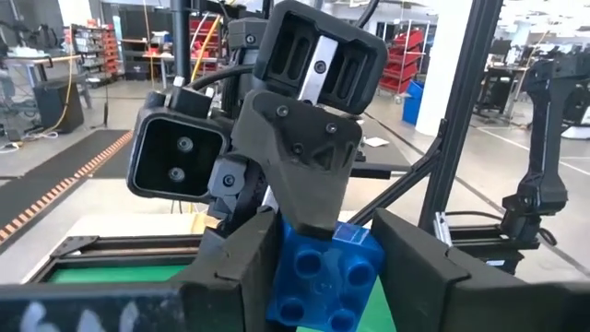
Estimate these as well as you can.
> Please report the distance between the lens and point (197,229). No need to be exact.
26 in
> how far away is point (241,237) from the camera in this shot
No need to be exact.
3 in
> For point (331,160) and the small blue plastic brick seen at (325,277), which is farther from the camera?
Point (331,160)
